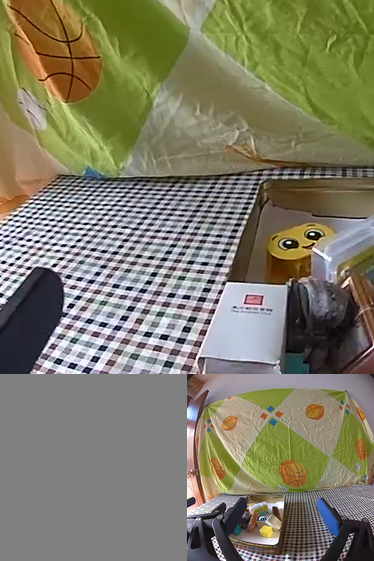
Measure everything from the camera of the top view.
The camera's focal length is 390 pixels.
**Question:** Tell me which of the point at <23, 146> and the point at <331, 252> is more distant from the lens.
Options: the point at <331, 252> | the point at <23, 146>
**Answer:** the point at <23, 146>

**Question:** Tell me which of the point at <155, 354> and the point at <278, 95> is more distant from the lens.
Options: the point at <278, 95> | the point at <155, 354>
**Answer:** the point at <278, 95>

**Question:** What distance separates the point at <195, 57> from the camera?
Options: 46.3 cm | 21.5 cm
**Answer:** 46.3 cm

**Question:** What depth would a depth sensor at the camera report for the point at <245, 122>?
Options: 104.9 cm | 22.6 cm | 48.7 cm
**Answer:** 48.7 cm

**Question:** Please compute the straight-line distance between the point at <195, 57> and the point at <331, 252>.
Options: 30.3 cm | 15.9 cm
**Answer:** 30.3 cm

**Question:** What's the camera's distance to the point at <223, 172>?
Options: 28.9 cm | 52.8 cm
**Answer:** 52.8 cm

